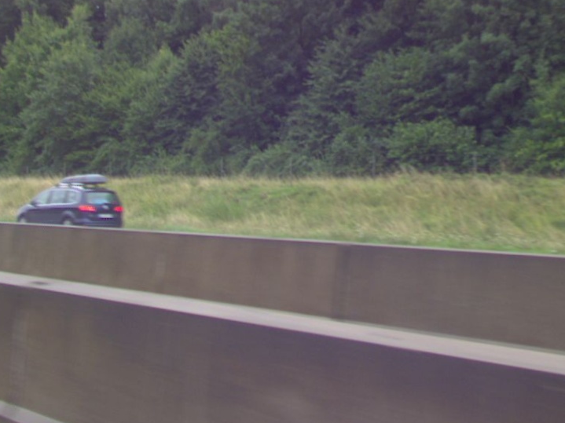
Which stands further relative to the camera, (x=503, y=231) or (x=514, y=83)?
(x=514, y=83)

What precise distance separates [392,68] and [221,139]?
47.2 ft

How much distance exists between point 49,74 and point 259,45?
2052cm

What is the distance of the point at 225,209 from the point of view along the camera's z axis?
35.7 metres

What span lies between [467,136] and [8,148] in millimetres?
49550

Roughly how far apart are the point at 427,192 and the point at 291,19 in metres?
29.6

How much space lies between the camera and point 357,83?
52.5 metres

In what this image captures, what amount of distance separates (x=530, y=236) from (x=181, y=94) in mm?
37955

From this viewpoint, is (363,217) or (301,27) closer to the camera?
(363,217)

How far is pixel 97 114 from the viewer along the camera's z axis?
64.1 metres

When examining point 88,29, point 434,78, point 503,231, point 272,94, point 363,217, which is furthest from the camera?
point 88,29

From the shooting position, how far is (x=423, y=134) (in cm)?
4209

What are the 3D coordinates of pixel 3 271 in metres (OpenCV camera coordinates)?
(-3.50, 0.72, 9.95)

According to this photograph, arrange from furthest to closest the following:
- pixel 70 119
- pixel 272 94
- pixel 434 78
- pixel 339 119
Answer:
pixel 70 119, pixel 272 94, pixel 339 119, pixel 434 78

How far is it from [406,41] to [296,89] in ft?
29.9

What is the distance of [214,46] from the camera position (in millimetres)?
61941

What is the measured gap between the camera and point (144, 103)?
60.9 metres

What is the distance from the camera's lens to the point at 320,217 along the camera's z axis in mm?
32955

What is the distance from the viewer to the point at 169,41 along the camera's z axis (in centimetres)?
7243

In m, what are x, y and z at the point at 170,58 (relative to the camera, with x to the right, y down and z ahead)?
(-9.53, -12.70, 66.27)

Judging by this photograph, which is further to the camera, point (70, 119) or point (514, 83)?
point (70, 119)

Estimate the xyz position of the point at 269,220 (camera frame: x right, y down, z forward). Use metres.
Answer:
(-0.58, 0.37, 34.93)

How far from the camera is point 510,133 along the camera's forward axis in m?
46.8
